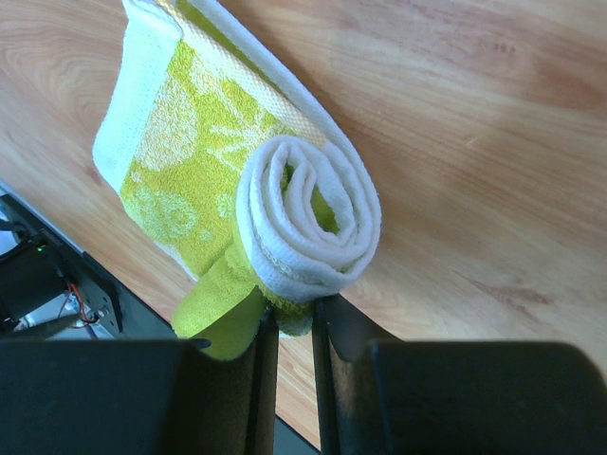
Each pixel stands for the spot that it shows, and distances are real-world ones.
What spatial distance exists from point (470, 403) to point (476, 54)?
0.290ft

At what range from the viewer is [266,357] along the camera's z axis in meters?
0.076

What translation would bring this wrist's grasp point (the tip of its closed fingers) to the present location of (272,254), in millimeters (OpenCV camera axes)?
(-6, -12, -46)

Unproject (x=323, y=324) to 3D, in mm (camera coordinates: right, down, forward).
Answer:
(6, 24, 89)

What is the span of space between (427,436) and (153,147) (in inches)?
5.88

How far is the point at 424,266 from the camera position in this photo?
13.1 centimetres

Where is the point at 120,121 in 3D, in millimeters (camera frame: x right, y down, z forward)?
(-74, -43, 152)

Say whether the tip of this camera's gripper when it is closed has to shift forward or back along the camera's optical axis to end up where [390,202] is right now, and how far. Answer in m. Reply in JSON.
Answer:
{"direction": "back", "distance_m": 0.023}

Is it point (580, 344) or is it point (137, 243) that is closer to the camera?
point (580, 344)

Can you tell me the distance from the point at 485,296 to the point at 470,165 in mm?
46

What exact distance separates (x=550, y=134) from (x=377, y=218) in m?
0.052

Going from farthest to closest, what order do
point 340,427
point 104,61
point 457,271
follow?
point 104,61
point 457,271
point 340,427

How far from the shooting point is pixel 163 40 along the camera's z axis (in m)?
0.123

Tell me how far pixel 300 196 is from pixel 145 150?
0.083 meters

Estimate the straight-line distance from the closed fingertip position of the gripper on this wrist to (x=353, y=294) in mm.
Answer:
28

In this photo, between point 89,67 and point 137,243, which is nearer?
point 89,67

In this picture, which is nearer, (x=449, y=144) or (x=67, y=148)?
(x=449, y=144)

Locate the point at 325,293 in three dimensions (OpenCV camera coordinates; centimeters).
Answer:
(0.8, 2.0, 10.8)

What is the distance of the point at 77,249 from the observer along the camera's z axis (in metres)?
0.361

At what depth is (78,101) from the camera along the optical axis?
220 millimetres

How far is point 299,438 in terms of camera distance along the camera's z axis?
264mm

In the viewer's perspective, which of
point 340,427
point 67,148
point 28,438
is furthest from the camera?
point 67,148

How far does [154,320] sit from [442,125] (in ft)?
0.978

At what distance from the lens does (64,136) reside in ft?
0.835

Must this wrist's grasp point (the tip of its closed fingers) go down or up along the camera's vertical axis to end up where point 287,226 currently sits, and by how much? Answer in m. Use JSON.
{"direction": "up", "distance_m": 0.020}

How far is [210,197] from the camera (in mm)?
152

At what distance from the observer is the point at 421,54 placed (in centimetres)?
9.8
